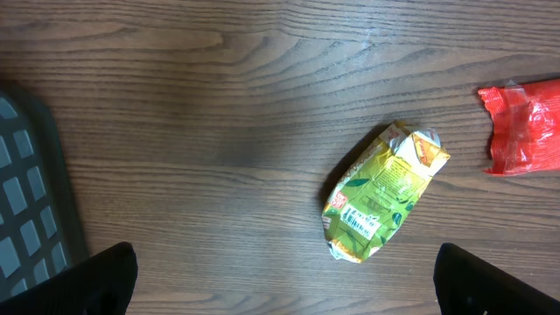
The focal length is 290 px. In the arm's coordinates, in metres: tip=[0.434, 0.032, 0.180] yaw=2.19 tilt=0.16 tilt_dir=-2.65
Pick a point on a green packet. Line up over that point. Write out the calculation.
Green packet: at (380, 188)
Where the gripper would land: (277, 135)
Gap right in the picture ≈ 0.089 m
Gap up in the picture ≈ -0.036 m
Picture right, in the arm's axes = (cos(yaw), sin(yaw)) = (cos(2.19), sin(2.19)) = (-0.580, 0.814)
Picture up, in the arm's axes = (-sin(yaw), cos(yaw)) = (-0.814, -0.580)
Move = gap right × picture right + gap up × picture up = 0.089 × (-0.580, 0.814) + (-0.036) × (-0.814, -0.580) = (-0.022, 0.093) m
Target = tip + move = (0.434, 0.032) + (-0.022, 0.093) = (0.412, 0.125) m
Length of the move = √((-0.022)² + 0.093²) = 0.096 m
Lined up to begin with (within 0.02 m)? 0.096 ≥ 0.02, so no
